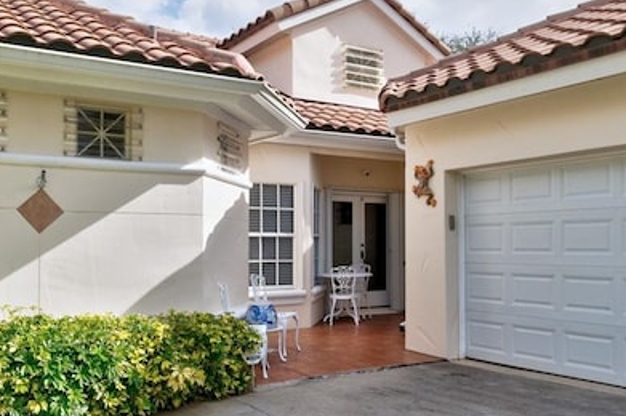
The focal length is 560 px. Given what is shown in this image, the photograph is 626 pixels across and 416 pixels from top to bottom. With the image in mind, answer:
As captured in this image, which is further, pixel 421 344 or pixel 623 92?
pixel 421 344

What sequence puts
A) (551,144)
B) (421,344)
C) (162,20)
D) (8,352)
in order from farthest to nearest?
(162,20) > (421,344) > (551,144) > (8,352)

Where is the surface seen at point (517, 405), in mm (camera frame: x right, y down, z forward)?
(2225, 2167, 6214)

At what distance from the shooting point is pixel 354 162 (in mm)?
13142

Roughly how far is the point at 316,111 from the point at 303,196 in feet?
6.20

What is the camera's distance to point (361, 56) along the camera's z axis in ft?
45.0

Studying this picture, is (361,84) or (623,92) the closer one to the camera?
(623,92)

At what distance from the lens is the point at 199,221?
23.4 ft

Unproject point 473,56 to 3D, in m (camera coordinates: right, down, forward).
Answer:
(2.46, -2.33, 9.12)

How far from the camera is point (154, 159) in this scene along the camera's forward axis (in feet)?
22.5

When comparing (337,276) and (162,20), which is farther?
(162,20)

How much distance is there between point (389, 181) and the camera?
1368cm

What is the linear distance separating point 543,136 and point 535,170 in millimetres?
562

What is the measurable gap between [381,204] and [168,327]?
851 cm

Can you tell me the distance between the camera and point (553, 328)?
7.57 meters

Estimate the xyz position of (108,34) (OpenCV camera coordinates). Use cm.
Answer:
(-241, -203, 656)

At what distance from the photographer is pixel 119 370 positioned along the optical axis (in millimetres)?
5092

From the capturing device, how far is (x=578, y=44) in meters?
6.53

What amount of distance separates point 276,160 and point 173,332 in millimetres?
5831

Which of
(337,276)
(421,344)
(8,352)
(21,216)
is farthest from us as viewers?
(337,276)

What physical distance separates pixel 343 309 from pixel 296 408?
6578 millimetres

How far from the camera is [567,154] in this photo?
7.33m

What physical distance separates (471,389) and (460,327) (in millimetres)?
1824
